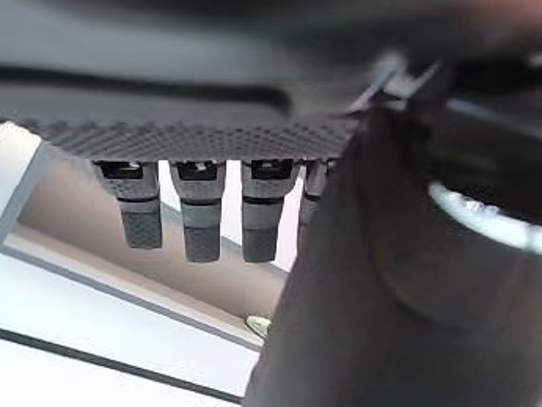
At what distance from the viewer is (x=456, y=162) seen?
0.07 m

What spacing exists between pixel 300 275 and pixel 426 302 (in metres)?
0.02

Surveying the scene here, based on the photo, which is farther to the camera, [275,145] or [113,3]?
[275,145]

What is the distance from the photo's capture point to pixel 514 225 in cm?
6.0

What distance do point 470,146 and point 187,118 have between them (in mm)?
37

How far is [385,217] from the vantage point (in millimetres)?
62

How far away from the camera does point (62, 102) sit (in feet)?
0.21

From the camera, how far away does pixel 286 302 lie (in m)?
0.08

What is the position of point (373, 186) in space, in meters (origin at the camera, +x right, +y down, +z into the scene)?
(0.013, -0.002, 0.064)

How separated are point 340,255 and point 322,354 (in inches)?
0.63

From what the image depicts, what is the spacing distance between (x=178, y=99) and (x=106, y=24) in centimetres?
1.2

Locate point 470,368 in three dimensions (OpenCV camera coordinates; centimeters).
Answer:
(2.6, 2.2, 6.4)

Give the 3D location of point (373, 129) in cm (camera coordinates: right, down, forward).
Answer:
(1.3, -0.9, 6.4)

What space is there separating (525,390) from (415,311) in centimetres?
2.2

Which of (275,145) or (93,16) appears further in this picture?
(275,145)

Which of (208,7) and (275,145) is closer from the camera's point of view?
(208,7)

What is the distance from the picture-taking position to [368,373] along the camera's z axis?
2.64 inches

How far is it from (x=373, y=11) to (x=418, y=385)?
0.05m

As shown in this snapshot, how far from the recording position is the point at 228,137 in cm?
7.6

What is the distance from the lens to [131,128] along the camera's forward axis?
0.07m

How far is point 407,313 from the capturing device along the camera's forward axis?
6.2 cm
